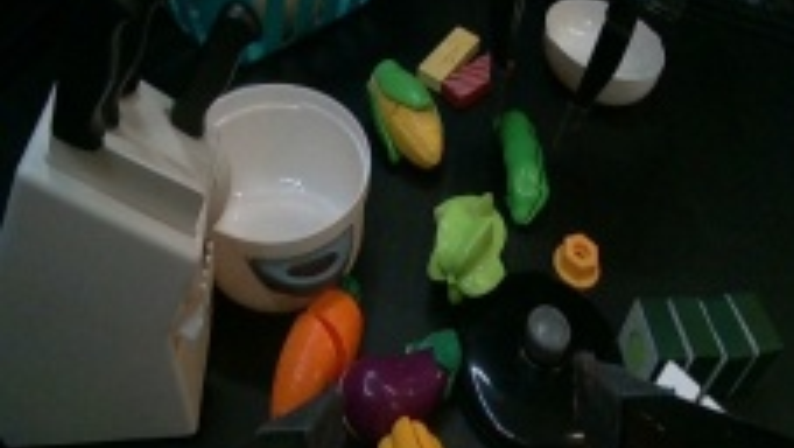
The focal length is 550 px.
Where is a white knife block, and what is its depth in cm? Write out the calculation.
Position in the image: (106, 267)
Endpoints: (108, 131), (108, 439)
Apparent size = 439 - 131 = 308 px
Actual size ≈ 13.3 cm
Depth = focal length * actual size / apparent size = 550 * 13.3 / 308 = 23.8 cm
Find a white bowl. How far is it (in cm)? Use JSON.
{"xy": [575, 26], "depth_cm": 55.8}
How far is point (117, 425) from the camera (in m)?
0.273
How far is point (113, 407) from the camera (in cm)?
26.5
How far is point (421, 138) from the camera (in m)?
0.410
